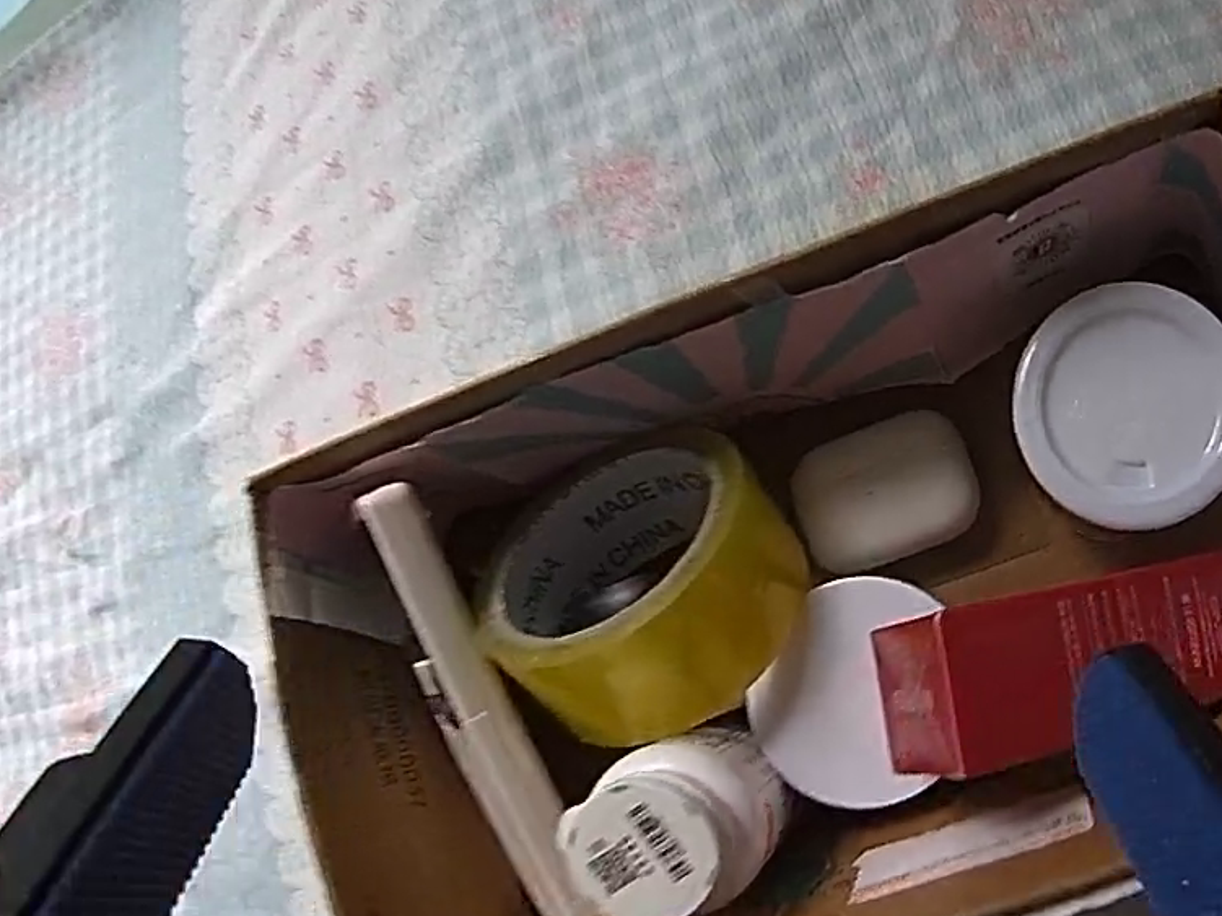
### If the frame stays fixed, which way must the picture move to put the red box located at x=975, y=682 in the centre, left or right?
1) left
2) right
1)

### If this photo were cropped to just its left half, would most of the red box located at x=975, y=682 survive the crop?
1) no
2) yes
1)

